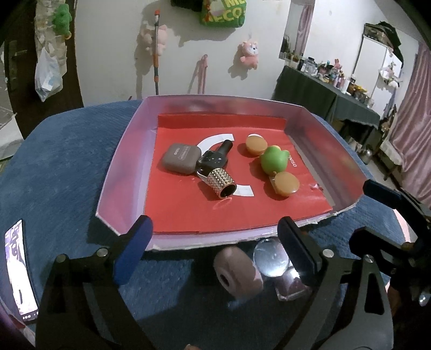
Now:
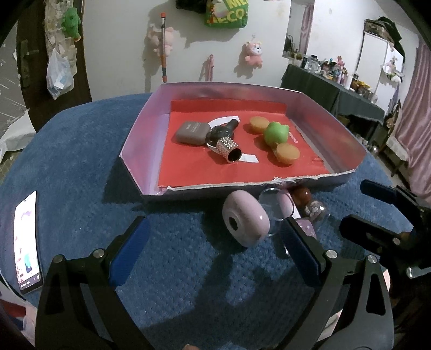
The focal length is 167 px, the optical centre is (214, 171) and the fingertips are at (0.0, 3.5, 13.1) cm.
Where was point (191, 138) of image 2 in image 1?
[180, 166]
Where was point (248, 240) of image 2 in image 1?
[240, 297]
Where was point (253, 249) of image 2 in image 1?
[245, 301]
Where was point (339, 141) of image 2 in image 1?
[340, 162]
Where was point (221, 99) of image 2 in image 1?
[214, 114]
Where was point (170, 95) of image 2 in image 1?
[157, 108]
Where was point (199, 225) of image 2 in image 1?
[189, 274]
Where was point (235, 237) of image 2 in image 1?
[227, 289]
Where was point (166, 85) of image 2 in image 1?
[154, 97]
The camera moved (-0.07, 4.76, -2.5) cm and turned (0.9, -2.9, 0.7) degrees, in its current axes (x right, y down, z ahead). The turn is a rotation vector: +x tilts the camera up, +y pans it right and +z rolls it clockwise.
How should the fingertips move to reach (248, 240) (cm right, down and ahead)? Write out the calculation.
In image 1: (240, 297)
Lens distortion: too large to triangulate
Depth by eye ≈ 12.9 cm
Right of the camera ≈ 2.9 cm
Down from the camera ≈ 5.8 cm
Offset = (right, down, depth) − fingertips = (2.9, 5.8, 12.9) − (0.0, 3.5, 13.1) = (2.9, 2.3, -0.2) cm
Between the fingers? no
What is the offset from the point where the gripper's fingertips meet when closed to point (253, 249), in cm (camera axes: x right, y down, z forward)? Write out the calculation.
In image 1: (245, 301)
Lens distortion: too large to triangulate
Depth by eye ≈ 14.7 cm
Right of the camera ≈ 3.8 cm
Down from the camera ≈ 7.6 cm
Offset = (right, down, depth) − fingertips = (3.8, 7.6, 14.7) − (0.0, 3.5, 13.1) = (3.8, 4.1, 1.6) cm
Between the fingers? no
